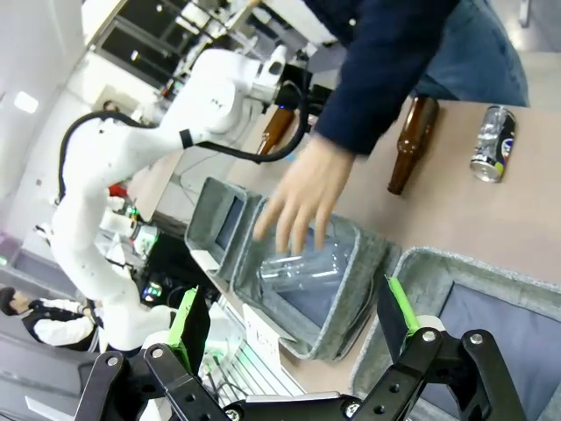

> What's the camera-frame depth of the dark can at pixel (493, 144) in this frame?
The camera is 38.6 cm from the dark can at pixel (493, 144).
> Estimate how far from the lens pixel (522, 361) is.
Around 27.8 cm.
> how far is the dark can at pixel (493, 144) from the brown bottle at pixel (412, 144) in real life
15.2 cm
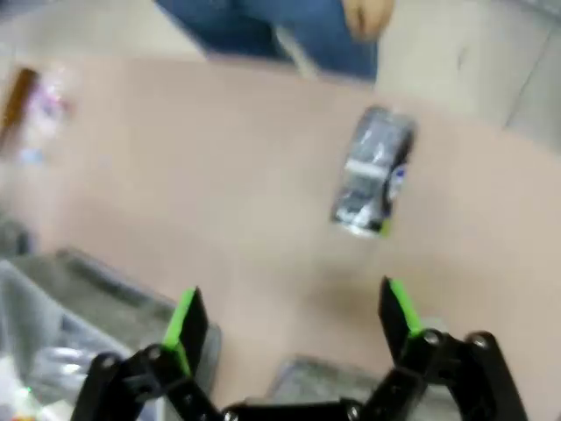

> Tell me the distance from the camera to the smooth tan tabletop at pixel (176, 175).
It's about 35.7 cm away.
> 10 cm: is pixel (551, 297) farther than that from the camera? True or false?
True
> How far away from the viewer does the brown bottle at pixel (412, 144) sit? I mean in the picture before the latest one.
About 51.2 cm from the camera.
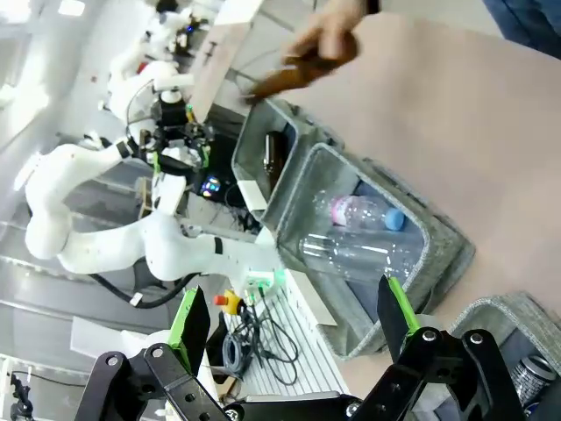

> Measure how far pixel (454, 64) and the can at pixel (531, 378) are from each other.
I'd say 47.2 cm.
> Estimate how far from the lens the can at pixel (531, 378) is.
Roughly 24.3 cm.
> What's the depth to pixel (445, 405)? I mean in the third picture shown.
Somewhere near 32.2 cm.
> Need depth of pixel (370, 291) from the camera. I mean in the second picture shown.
I'd say 29.5 cm.
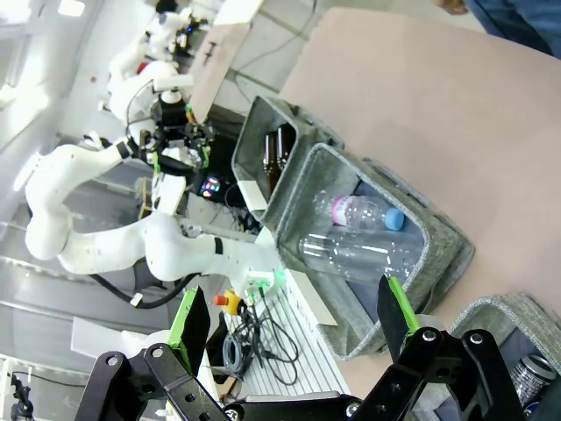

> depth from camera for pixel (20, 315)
Roughly 265.9 cm.
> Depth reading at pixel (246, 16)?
I'd say 162.2 cm.
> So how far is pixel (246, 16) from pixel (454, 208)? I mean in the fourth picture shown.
Just about 175.0 cm.
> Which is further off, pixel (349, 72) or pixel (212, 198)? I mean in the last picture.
That's pixel (212, 198).
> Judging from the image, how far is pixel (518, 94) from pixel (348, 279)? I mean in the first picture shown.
Looks like 65.4 cm.
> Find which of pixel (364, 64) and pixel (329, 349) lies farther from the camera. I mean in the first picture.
Pixel (329, 349) lies farther out.
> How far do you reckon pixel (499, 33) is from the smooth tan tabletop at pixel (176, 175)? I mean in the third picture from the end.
About 149.0 cm, straight-line.
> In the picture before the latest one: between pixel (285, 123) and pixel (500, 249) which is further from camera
I'd go with pixel (285, 123).
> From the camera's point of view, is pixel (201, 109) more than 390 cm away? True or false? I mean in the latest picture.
False
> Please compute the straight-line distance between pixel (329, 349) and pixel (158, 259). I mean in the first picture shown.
Best guess: 161.1 cm.
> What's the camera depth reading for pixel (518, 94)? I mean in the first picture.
Depth: 59.5 cm.
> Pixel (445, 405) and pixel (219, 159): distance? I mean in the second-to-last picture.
I'd say 172.8 cm.
